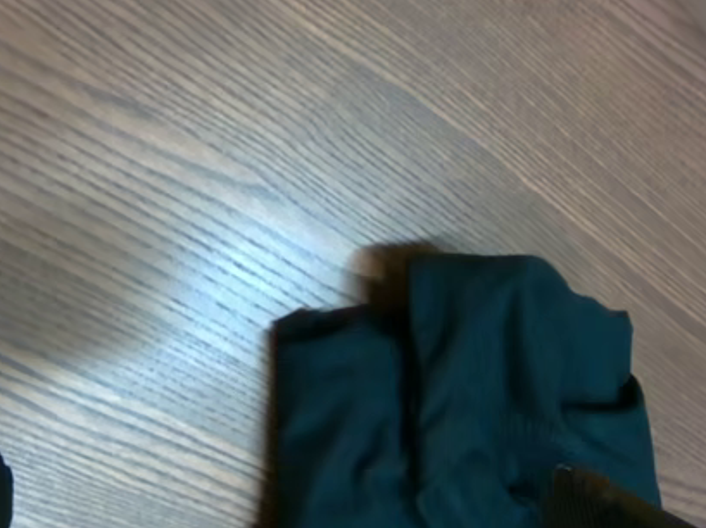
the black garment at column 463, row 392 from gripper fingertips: 19.1 centimeters
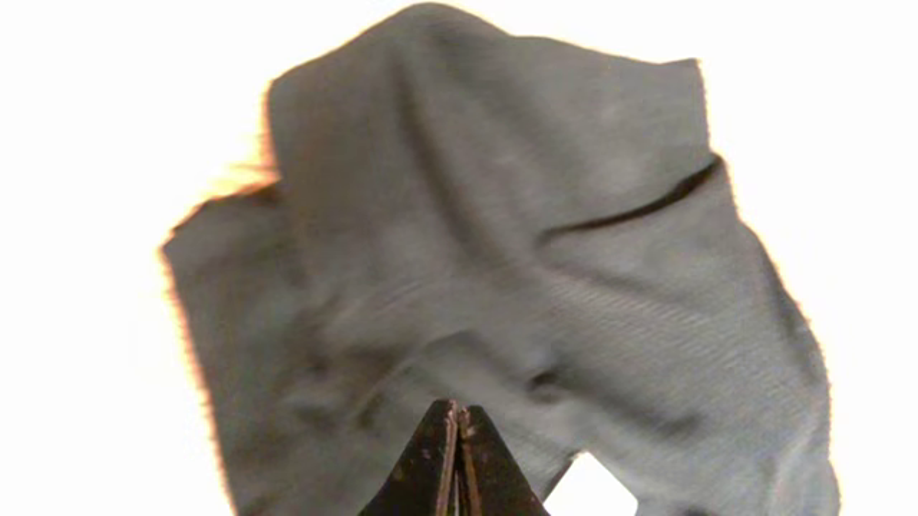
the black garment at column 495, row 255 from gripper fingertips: 7.3 centimeters
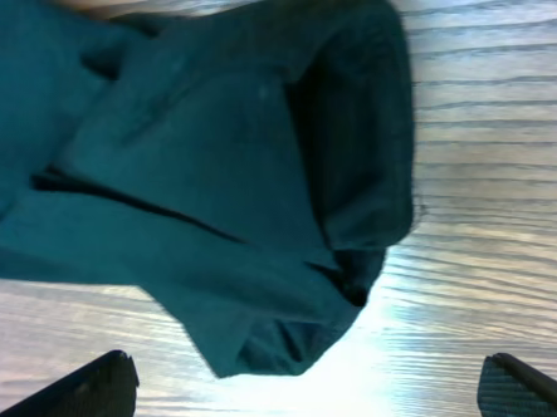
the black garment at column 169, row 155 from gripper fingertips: 13.5 centimeters
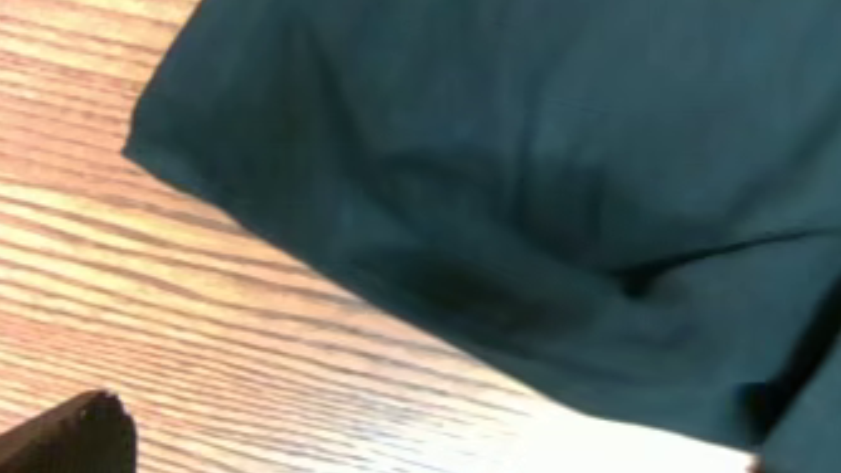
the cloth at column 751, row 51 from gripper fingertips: 17.7 centimeters
